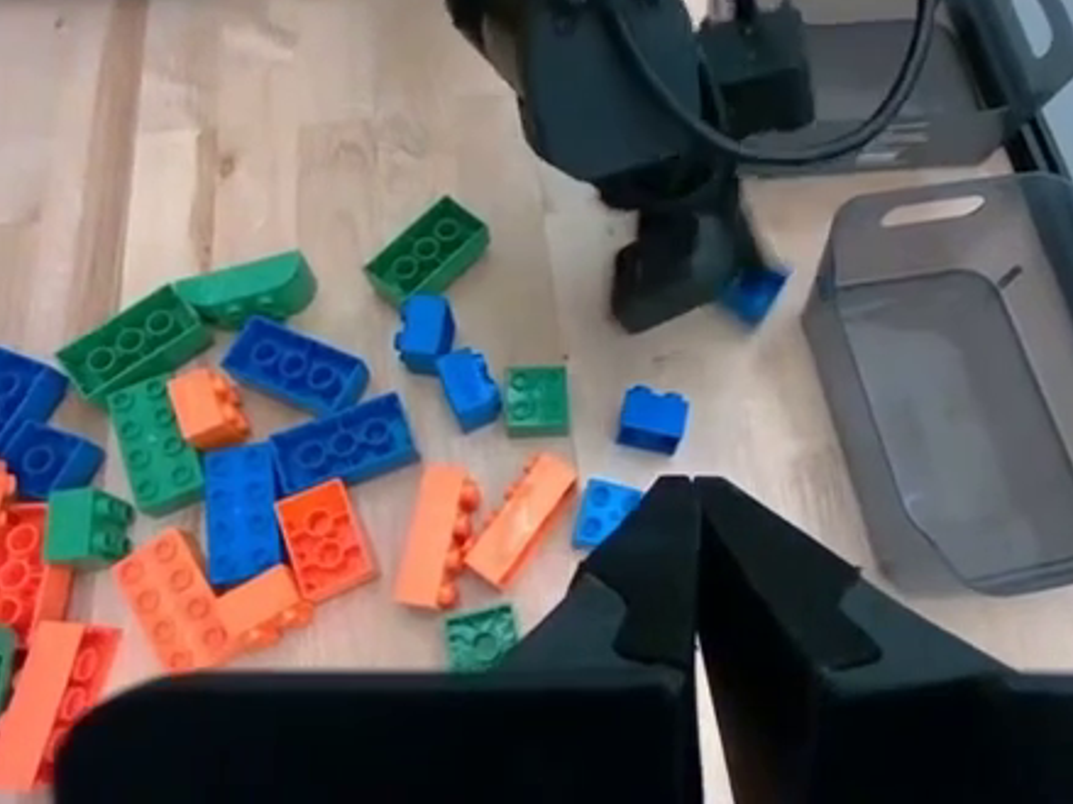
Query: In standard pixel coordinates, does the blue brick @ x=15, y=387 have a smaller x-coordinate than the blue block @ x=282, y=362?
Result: Yes.
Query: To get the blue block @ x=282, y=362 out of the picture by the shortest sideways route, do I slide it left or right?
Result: Left.
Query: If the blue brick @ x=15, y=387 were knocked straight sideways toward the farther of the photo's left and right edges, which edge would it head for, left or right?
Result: Right.
